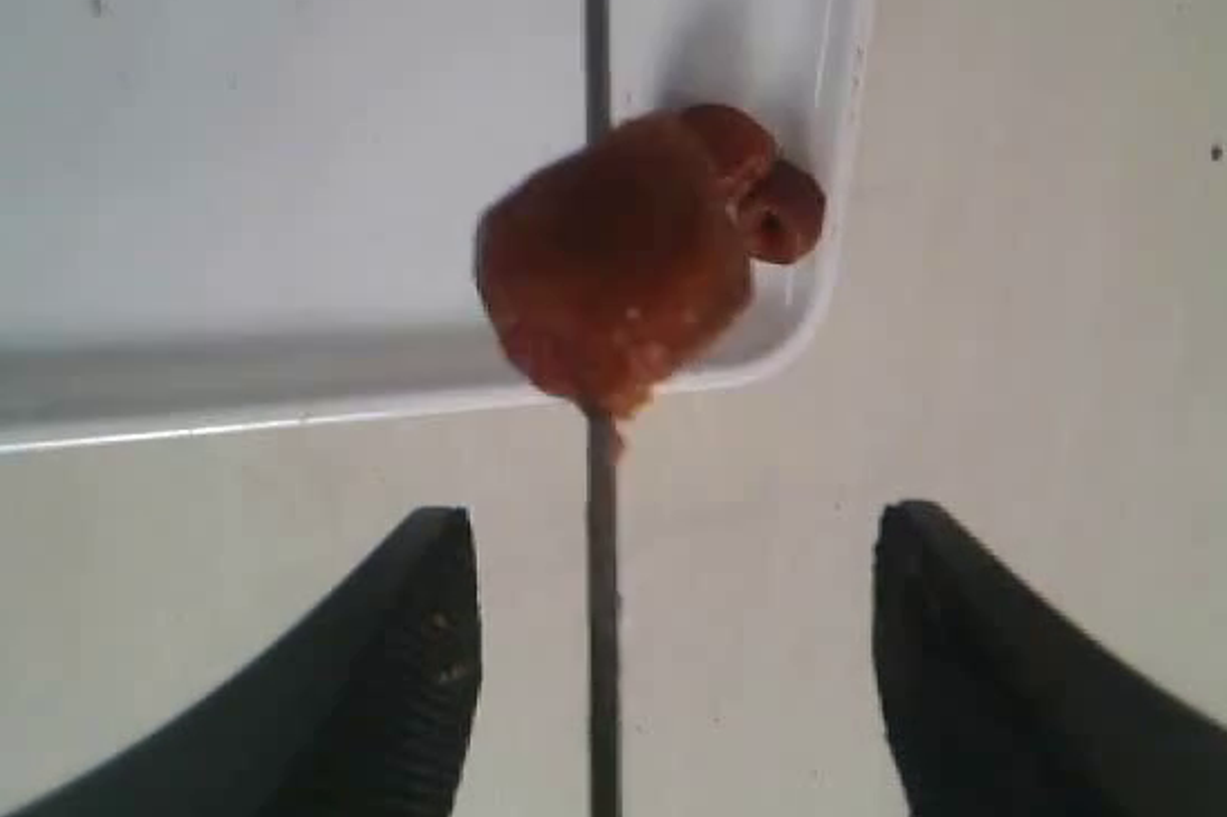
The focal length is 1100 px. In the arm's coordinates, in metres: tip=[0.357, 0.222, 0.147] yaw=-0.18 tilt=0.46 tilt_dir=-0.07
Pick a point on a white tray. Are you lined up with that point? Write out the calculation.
White tray: pixel (272, 32)
Where the gripper would land: (364, 233)
Offset right in the image: about -0.016 m
Offset up in the image: about 0.046 m
Image right, in the arm's axes = (cos(yaw), sin(yaw)) = (cos(-0.18), sin(-0.18)) = (0.984, -0.179)
Image up, in the arm's axes = (-sin(yaw), cos(yaw)) = (0.179, 0.984)
Move = offset right * image right + offset up * image up = -0.016 * (0.984, -0.179) + 0.046 * (0.179, 0.984) = (-0.008, 0.048) m
Goal = tip + move = (0.357, 0.222) + (-0.008, 0.048) = (0.349, 0.270) m
Distance to move = sqrt((-0.008)^2 + 0.048^2) = 0.049 m
Lined up (within 0.02 m)? 0.049 >= 0.02, so no
